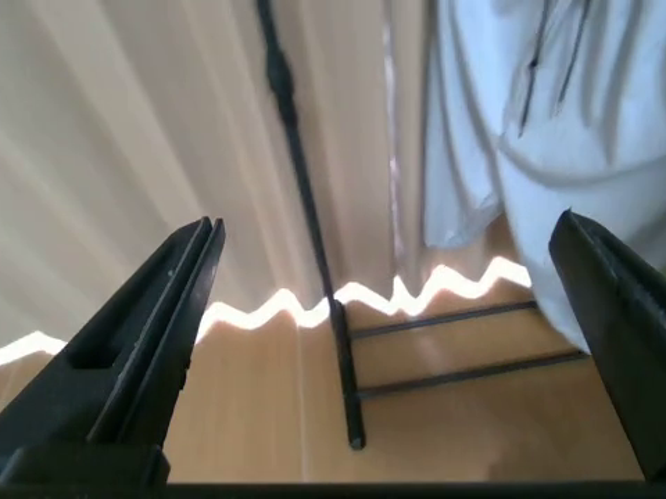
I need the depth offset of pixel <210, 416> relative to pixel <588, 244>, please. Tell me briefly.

Estimated 0.964 m.

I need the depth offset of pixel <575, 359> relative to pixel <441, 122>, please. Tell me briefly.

Estimated 0.290 m.

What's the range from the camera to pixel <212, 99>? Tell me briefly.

Maybe 0.718 m.

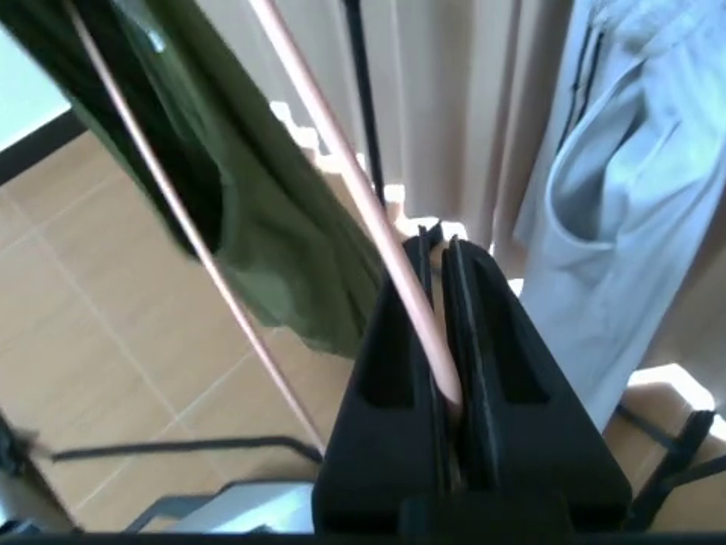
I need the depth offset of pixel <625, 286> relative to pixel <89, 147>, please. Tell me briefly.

Estimated -1.427 m.

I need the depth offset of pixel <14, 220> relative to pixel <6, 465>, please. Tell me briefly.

Estimated 1.272 m.

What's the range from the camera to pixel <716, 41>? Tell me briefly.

Maybe 0.241 m.

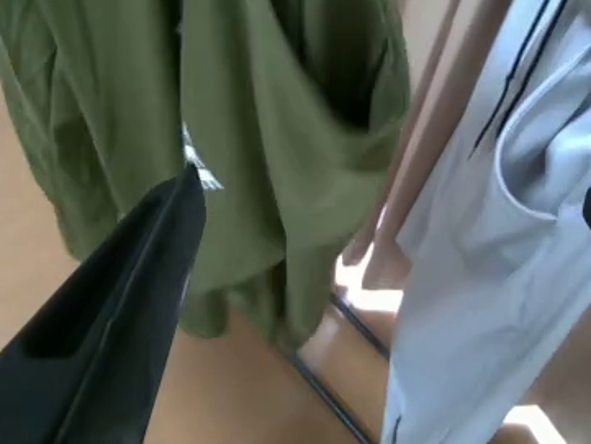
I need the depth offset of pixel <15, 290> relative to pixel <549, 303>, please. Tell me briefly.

Estimated 0.840 m.

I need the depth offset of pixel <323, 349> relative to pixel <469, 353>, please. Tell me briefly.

Estimated 0.598 m.

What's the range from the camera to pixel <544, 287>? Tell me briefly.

Maybe 0.373 m.

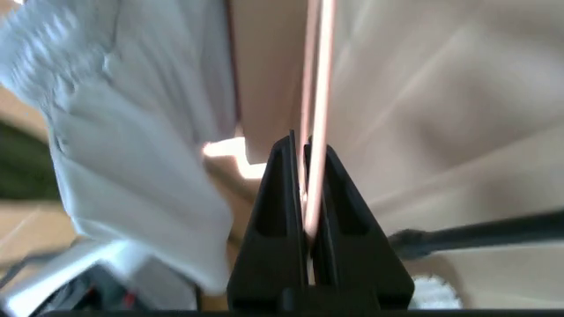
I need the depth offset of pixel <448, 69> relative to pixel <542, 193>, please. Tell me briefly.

Estimated -0.067 m.

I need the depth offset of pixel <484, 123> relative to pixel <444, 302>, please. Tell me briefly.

Estimated -0.288 m.

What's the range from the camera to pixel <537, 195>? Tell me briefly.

Maybe 0.433 m.

